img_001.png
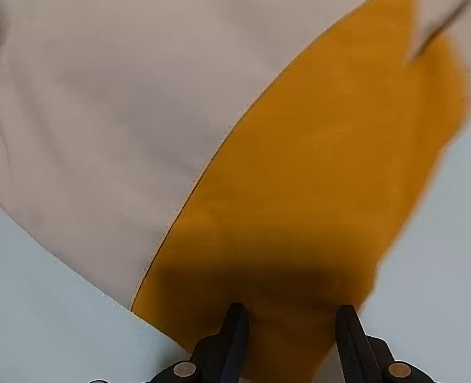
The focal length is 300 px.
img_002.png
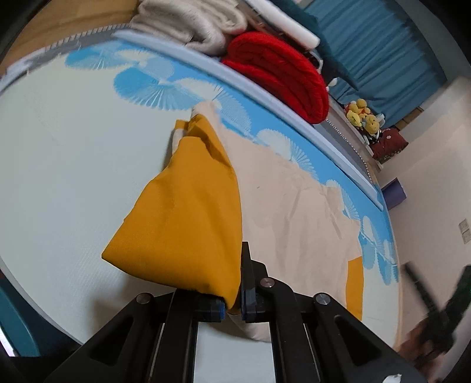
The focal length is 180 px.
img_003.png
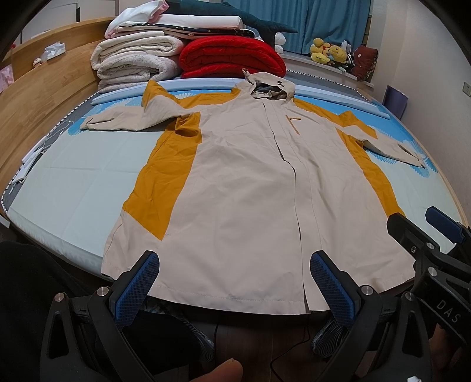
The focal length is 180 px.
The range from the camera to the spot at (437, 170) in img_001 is 12.1 centimeters.
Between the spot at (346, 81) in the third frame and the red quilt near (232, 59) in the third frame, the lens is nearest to the red quilt near (232, 59) in the third frame.
